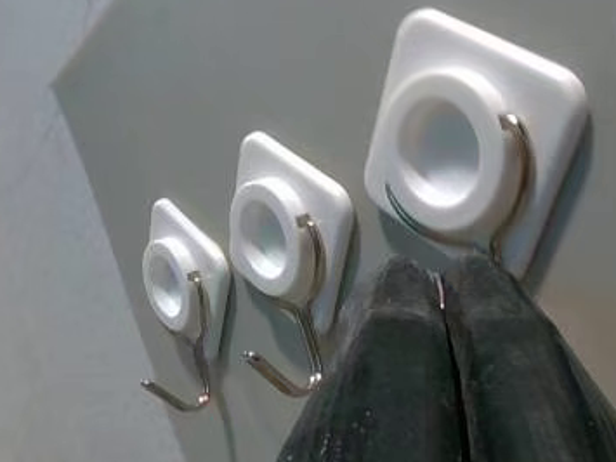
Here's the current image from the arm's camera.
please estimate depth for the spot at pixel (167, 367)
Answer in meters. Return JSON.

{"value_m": 0.259}

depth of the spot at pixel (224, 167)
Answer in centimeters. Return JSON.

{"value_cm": 19.8}

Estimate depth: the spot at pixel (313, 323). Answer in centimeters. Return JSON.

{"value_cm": 17.6}

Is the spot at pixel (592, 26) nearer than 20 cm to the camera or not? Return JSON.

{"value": true}

